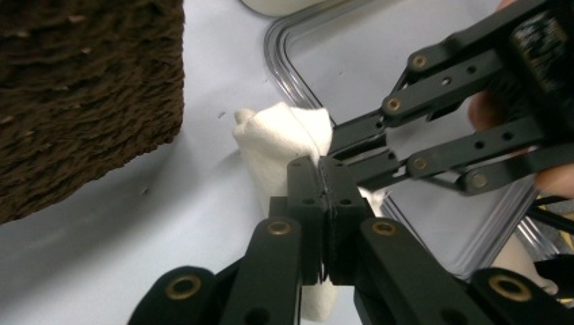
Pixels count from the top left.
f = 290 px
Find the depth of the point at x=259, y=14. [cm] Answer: 18.4
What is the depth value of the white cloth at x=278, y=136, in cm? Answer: 10.4
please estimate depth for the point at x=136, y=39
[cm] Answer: 7.0
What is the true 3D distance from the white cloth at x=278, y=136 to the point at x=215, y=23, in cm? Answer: 10.6
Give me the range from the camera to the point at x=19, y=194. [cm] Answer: 9.8
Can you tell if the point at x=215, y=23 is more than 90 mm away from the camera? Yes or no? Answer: yes
